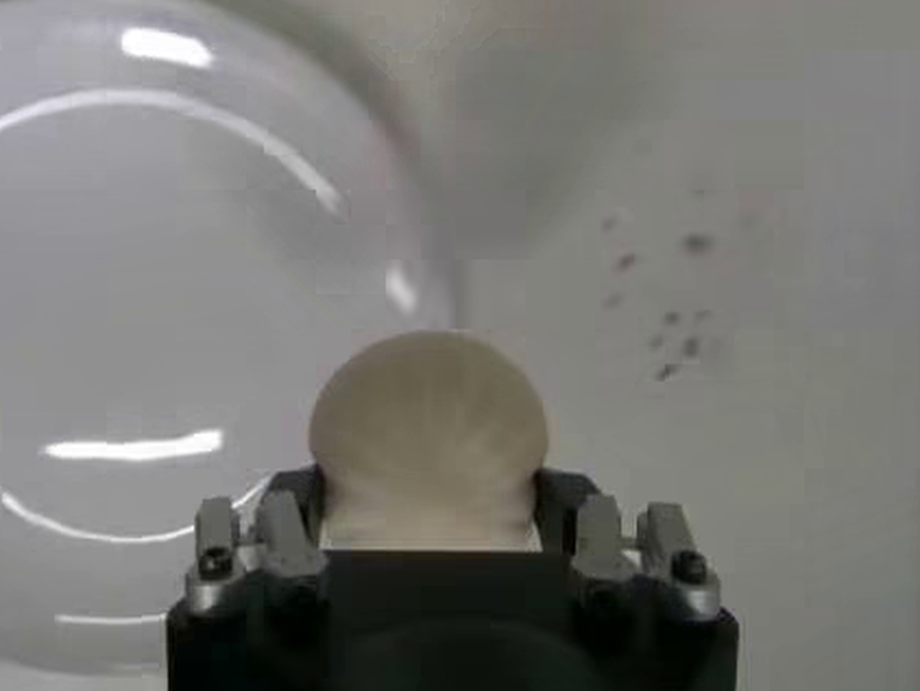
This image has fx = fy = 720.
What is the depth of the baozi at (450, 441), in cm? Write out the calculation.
Actual size ≈ 7.3 cm
Edges: (308, 441), (548, 441)
Size in pixels = 548 − 308 = 240 px
Depth = focal length × actual size ÷ size in pixels = 720 × 7.3 ÷ 240 = 21.9 cm
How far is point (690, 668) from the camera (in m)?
0.14
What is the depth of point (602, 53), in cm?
37.8
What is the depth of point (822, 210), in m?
0.40
